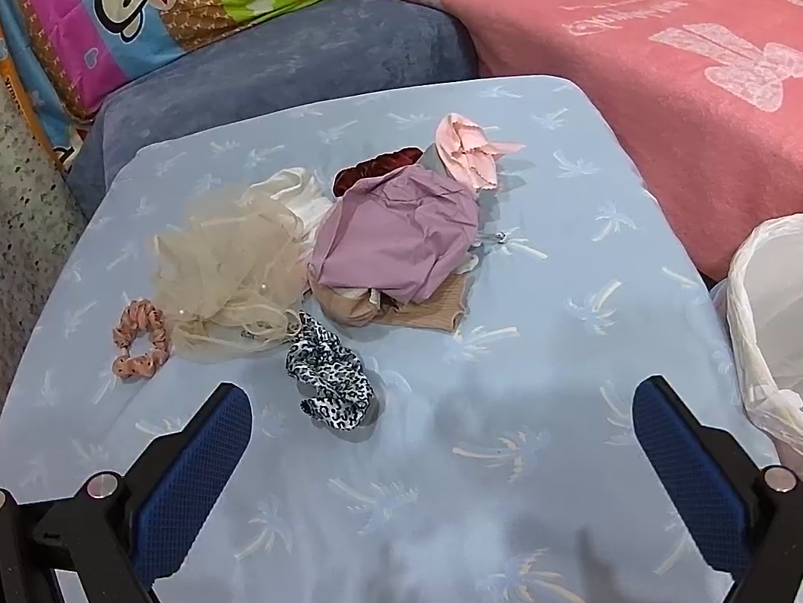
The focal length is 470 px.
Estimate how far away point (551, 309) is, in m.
0.333
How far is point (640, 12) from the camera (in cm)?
63.8
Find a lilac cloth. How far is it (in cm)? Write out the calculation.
Pixel: (400, 230)
Edges: (328, 215), (468, 248)
Span in the image = sqrt((468 - 328)**2 + (248 - 215)**2) = 144 px
Physical span ~ 10.1 cm
Distance from the camera = focal length * physical span / span in the image = 470 * 10.1 / 144 = 33.0 cm
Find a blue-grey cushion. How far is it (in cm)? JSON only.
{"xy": [354, 44], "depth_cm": 79.4}
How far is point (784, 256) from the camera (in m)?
0.359
